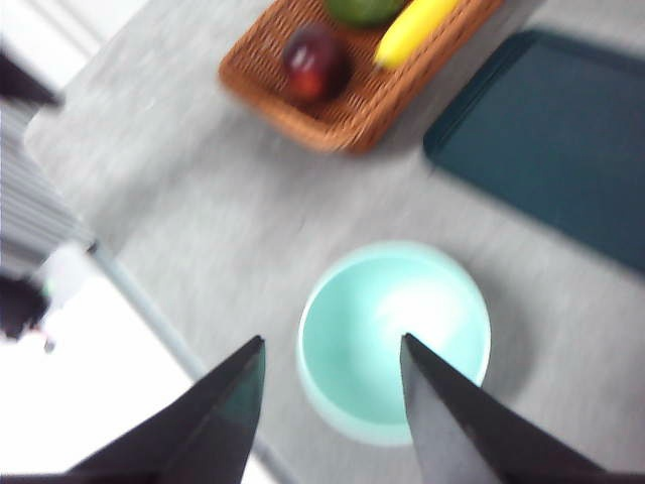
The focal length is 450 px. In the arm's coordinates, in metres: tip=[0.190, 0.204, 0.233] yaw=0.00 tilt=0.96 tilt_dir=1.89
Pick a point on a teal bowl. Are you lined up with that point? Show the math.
Teal bowl: at (390, 289)
Spot straight below the gripper: (462, 438)
Gap right in the image ≈ -0.035 m
Gap up in the image ≈ 0.098 m
Image right, in the arm's axes = (cos(yaw), sin(yaw)) = (cos(0.00), sin(0.00)) = (1.000, 0.000)
Image up, in the arm's axes = (-sin(yaw), cos(yaw)) = (0.000, 1.000)
Move = gap right × image right + gap up × image up = -0.035 × (1.000, 0.000) + 0.098 × (0.000, 1.000) = (-0.035, 0.098) m
Goal = tip + move = (0.190, 0.204) + (-0.035, 0.098) = (0.155, 0.302) m
Length of the move = √((-0.035)² + 0.098²) = 0.104 m
Lined up (within 0.02 m)? 0.104 ≥ 0.02, so no
